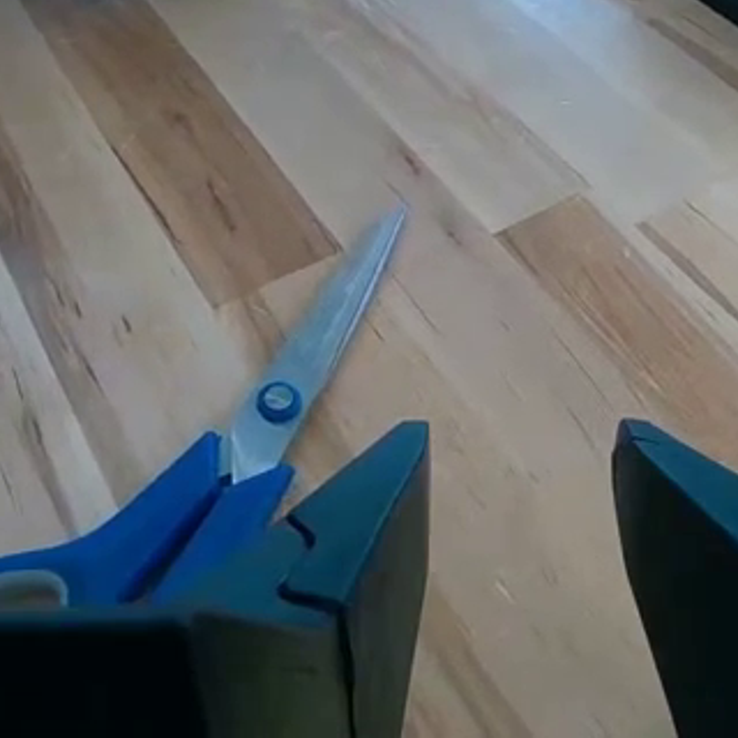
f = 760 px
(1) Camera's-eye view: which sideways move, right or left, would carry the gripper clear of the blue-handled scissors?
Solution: Right.
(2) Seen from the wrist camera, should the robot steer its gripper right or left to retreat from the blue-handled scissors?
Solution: Right.
